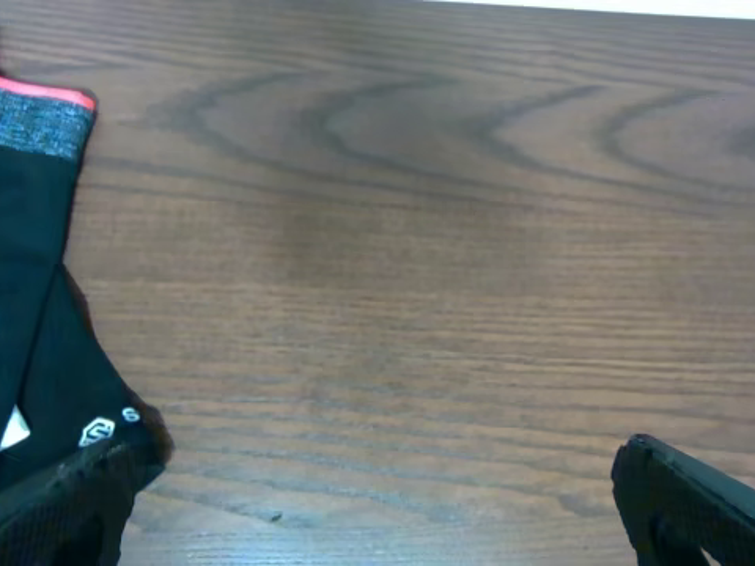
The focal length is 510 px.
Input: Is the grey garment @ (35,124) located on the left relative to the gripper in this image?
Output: yep
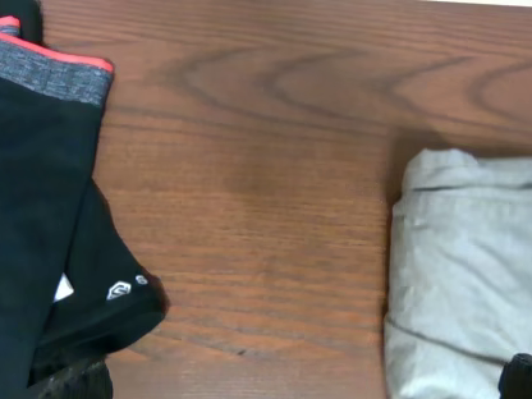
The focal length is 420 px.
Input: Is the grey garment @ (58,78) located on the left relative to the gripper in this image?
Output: yep
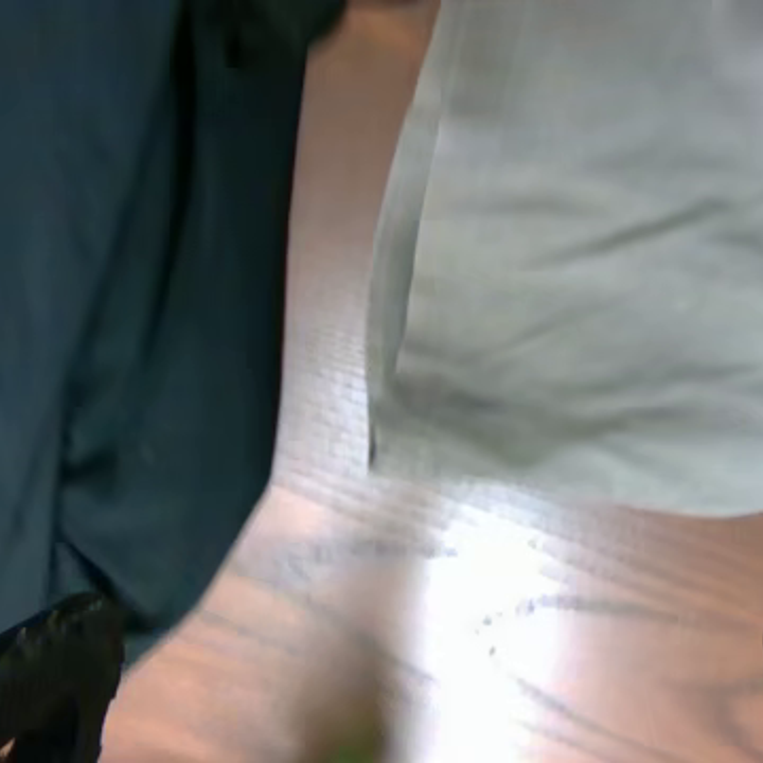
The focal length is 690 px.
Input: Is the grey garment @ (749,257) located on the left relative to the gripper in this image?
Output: nope
